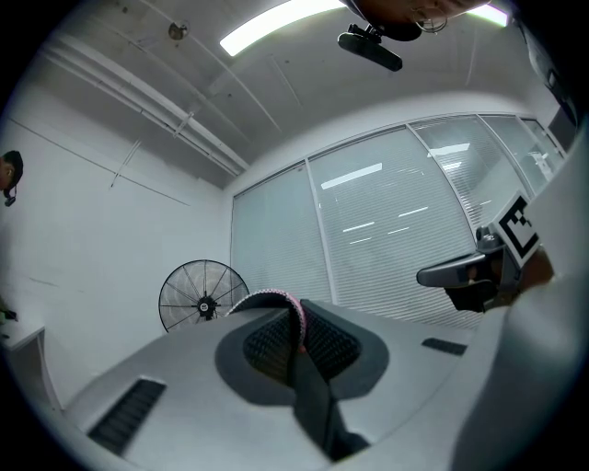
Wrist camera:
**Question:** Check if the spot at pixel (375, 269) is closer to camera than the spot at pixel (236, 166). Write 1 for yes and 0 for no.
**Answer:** 1

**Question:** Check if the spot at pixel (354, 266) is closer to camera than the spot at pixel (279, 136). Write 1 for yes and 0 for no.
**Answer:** 1

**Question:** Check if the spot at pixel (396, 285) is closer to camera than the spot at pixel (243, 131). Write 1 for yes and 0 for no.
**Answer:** 1

